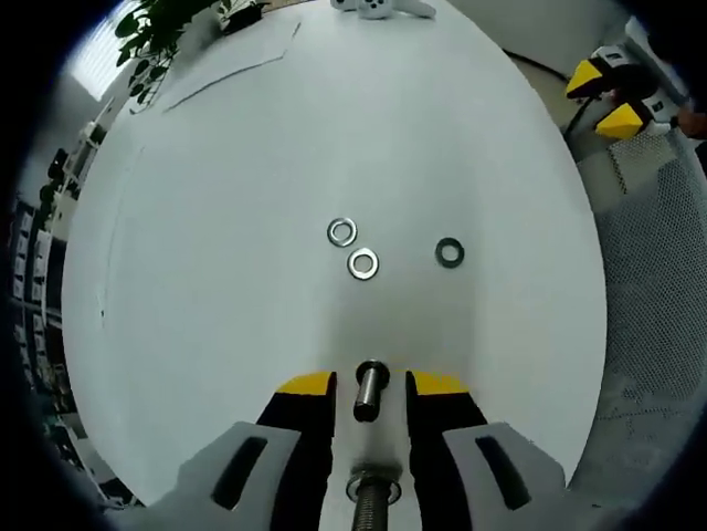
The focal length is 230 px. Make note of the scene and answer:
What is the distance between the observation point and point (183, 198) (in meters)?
0.170

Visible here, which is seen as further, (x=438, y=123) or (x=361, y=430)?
(x=438, y=123)

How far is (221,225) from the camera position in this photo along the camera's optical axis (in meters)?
0.160

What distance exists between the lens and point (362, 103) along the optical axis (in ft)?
0.556

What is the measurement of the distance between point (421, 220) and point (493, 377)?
11.6 cm

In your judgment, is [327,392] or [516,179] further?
[516,179]

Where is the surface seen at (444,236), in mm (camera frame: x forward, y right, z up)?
(144, 51, 21)

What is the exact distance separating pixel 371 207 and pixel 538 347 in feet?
0.508

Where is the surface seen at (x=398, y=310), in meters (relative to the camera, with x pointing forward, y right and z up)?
(0.139, 0.020, -0.025)

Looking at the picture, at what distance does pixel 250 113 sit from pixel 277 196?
0.124 m

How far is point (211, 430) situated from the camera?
0.131m

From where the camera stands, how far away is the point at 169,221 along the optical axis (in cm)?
16.8

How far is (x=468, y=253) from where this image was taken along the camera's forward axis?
14.0 centimetres

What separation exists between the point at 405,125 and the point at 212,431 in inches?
12.01

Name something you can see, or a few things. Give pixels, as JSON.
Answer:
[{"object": "upright silver threaded stud", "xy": [370, 389]}]

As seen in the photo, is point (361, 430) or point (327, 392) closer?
point (327, 392)

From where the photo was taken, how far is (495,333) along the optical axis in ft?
0.428

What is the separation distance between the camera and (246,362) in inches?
5.51
